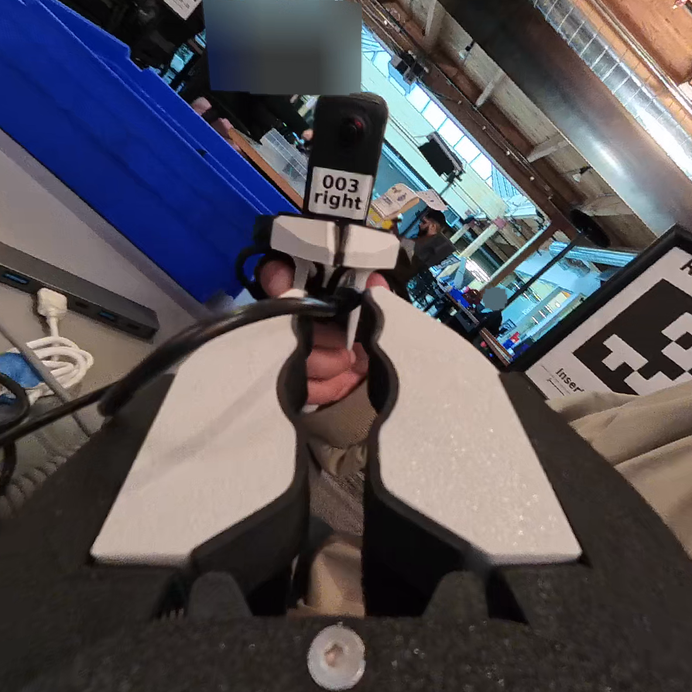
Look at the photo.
Any idea how far the point at (684, 154) is from the point at (48, 40), in millimetres?
Answer: Roughly 4152 mm
How distant is the point at (4, 38) from the point at (51, 235), in millimetres?
Answer: Roughly 173 mm
Any idea how far the point at (12, 170) is from the point at (71, 409), in millimetres?
Answer: Roughly 275 mm
Let me know the depth of the point at (48, 40). Give it in millimetres.
Answer: Roughly 356 mm
which one closer to camera, the point at (684, 154) or the point at (51, 235)?
Answer: The point at (51, 235)
What distance separates the point at (319, 537) from the camera, in millimetres?
Answer: Roughly 359 mm
